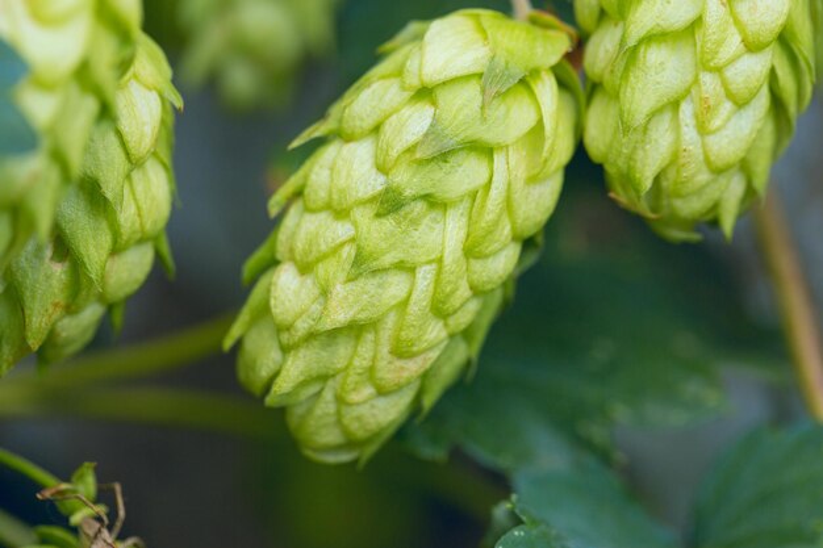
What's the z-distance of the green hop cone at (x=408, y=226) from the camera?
Approx. 15.6 centimeters.
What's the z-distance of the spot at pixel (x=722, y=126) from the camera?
Approx. 15.8 centimeters.
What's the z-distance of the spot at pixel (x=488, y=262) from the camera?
Approx. 15.9 centimeters.
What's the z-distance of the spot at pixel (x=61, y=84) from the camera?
Approx. 13.3 centimeters.
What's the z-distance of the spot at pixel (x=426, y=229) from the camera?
Approx. 15.6 centimeters.
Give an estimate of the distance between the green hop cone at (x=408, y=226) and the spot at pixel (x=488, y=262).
Approx. 0.8 centimeters.
